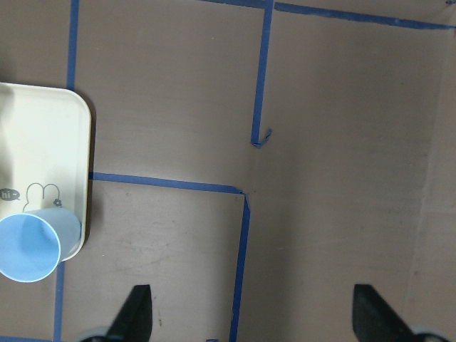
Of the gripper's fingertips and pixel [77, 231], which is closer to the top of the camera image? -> Pixel [77, 231] is closer to the top edge than the gripper's fingertips.
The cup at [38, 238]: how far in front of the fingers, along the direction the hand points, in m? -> About 0.257 metres, forward only.
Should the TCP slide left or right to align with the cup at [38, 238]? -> Left!
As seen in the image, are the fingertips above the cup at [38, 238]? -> No.
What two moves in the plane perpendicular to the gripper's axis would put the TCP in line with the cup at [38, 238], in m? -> Shift 0.260 metres to the left and 0.057 metres down.
